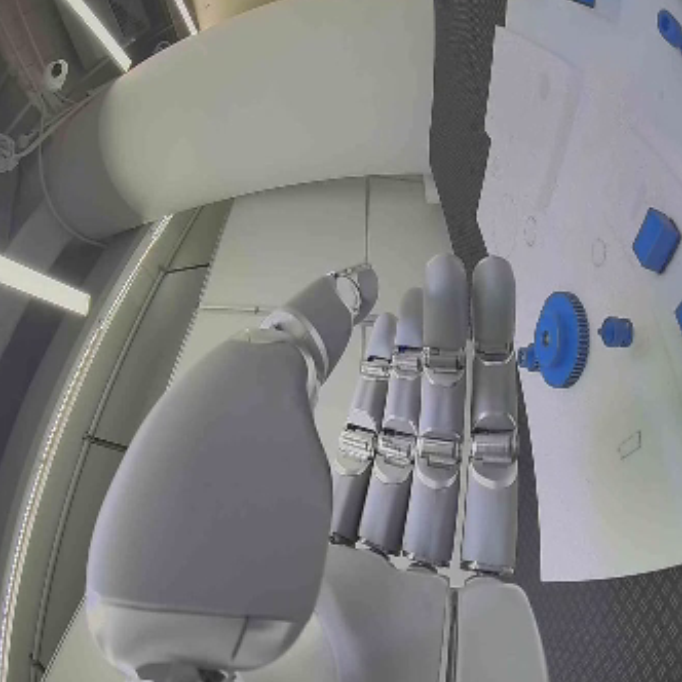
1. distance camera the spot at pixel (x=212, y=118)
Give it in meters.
approx. 1.06 m
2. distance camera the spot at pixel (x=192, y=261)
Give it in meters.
approx. 1.69 m
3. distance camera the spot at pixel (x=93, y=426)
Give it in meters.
approx. 1.22 m
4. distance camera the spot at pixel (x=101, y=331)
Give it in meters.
approx. 1.26 m
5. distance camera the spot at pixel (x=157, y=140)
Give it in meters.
approx. 1.08 m
